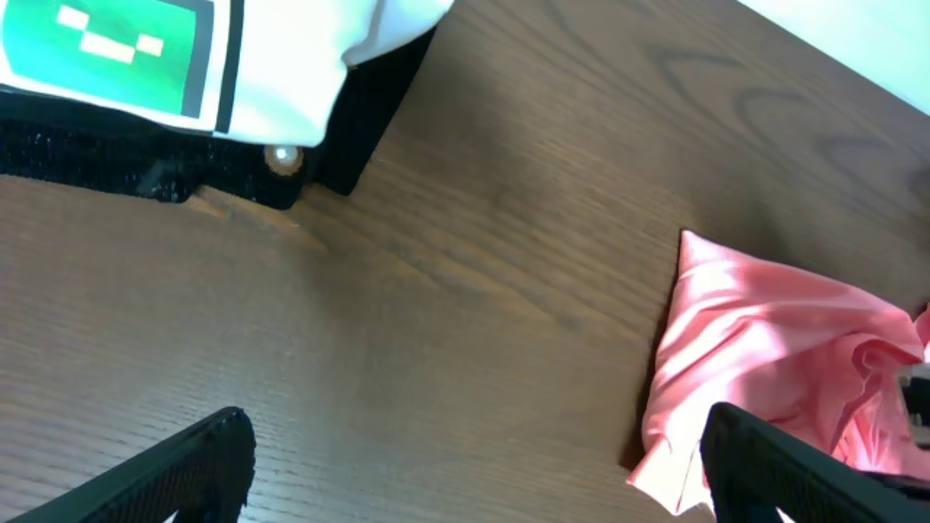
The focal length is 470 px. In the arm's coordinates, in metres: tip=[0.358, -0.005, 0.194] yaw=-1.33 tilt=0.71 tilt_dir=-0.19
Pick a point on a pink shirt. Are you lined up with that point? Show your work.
Pink shirt: pixel (769, 362)
Where the gripper would land if it went straight down: (350, 374)
Offset right in the picture ≈ 0.324 m
Offset up in the picture ≈ 0.006 m
Picture right, in the arm's axes = (cos(yaw), sin(yaw)) = (cos(-1.33), sin(-1.33)) = (0.238, -0.971)
Picture up, in the arm's axes = (-sin(yaw), cos(yaw)) = (0.971, 0.238)
Move = offset right * picture right + offset up * picture up = 0.324 * (0.238, -0.971) + 0.006 * (0.971, 0.238) = (0.083, -0.313) m
Goal = tip + move = (0.358, -0.005) + (0.083, -0.313) = (0.441, -0.318) m
Length of the move = sqrt(0.083^2 + (-0.313)^2) = 0.324 m
Lined up (within 0.02 m)? 0.324 >= 0.02, so no
